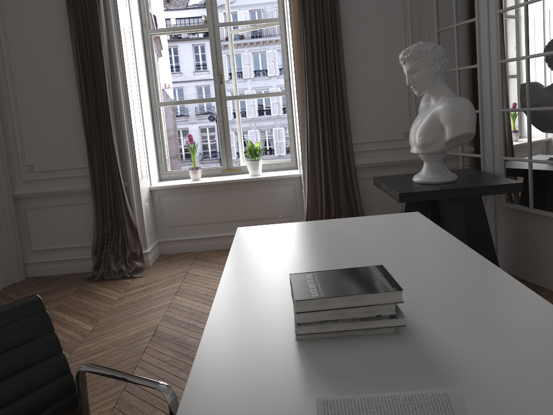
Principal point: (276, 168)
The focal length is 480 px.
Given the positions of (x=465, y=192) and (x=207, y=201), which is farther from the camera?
(x=207, y=201)

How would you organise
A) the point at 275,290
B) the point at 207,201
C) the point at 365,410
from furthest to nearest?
the point at 207,201 > the point at 275,290 > the point at 365,410

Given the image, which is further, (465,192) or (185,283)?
(185,283)

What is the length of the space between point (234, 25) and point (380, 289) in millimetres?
4110

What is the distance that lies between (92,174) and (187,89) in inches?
147

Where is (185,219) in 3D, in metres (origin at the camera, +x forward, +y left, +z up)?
(4.72, 0.90, -0.50)

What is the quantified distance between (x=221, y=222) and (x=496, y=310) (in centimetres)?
369

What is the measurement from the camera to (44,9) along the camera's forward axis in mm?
4143

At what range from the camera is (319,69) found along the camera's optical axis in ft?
13.5

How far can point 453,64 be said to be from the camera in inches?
148

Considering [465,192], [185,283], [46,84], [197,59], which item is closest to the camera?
[465,192]

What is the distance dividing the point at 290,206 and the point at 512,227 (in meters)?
2.04

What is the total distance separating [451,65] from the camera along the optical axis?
379 centimetres

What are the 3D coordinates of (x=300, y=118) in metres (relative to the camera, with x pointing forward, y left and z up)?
(4.16, -0.21, 0.44)

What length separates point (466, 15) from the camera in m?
3.56

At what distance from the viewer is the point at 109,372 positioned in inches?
42.2

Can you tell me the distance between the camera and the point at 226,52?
766 cm

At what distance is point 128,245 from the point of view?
419 cm

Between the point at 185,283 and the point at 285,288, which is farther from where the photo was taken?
the point at 185,283

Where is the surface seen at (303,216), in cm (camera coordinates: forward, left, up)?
(472, -27, -47)

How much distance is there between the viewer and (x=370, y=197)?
14.2 ft

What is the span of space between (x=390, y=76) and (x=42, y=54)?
306cm

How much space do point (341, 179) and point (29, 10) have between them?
3.08 metres
